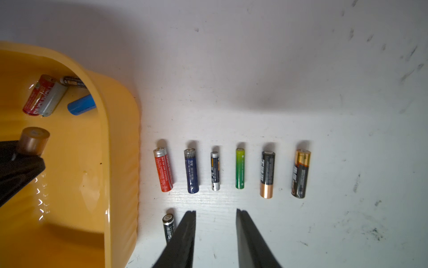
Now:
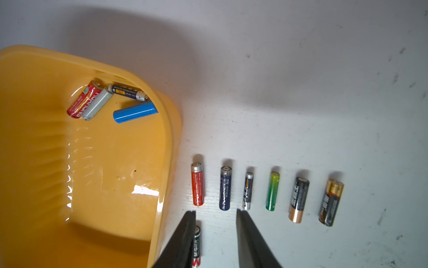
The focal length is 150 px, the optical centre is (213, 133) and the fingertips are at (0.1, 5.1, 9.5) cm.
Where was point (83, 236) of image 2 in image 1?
[59, 236]
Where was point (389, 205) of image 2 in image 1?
[362, 170]
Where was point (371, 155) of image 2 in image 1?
[337, 119]
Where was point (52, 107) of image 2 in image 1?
[7, 106]
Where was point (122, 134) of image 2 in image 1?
[81, 127]
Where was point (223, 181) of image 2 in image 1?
[187, 163]
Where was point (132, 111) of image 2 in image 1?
[85, 101]
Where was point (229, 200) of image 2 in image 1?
[197, 182]
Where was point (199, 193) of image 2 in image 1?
[165, 178]
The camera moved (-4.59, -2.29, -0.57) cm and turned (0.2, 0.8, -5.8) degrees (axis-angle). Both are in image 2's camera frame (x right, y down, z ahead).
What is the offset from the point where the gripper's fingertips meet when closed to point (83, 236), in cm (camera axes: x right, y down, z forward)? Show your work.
Match in image 1: (59, 236)
Lens distortion: small
Corrected for the turn = (59, 236) rotated by (-0.2, -0.8, 5.8) degrees = (44, 222)
Disparity in x = 44 - 83 = -39 px
Pixels from centre = 44 - 213 = -169 px
Depth = (focal length * move right - pixels from centre * move ahead) / disparity = (150 * (-4.59) - (-169) * (-0.57)) / (-39) = (-688.5 - 96.33) / (-39) = -784.83 / (-39) = 20.1 cm
Right of the camera ~ -17.5 cm
Down from the camera ~ 12.9 cm
Offset = (right, down, depth) - fingertips = (-17.5, 12.9, 20.1) - (0.1, 5.1, 9.5) = (-17.6, 7.8, 10.6) cm
Between the fingers? no
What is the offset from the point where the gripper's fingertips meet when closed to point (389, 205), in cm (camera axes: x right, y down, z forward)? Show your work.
Match in image 1: (362, 170)
Lens distortion: small
Corrected for the turn = (362, 170) rotated by (-0.2, -0.8, 5.8) degrees = (354, 185)
Disparity in x = 354 - 389 = -35 px
Pixels from centre = 354 - 213 = 141 px
Depth = (focal length * move right - pixels from centre * move ahead) / disparity = (150 * (-4.59) - 141 * (-0.57)) / (-35) = (-688.5 - (-80.37)) / (-35) = -608.13 / (-35) = 17.4 cm
Right of the camera ~ 20.5 cm
Down from the camera ~ 7.9 cm
Offset = (right, down, depth) - fingertips = (20.5, 7.9, 17.4) - (0.1, 5.1, 9.5) = (20.4, 2.8, 7.9) cm
Between the fingers? no
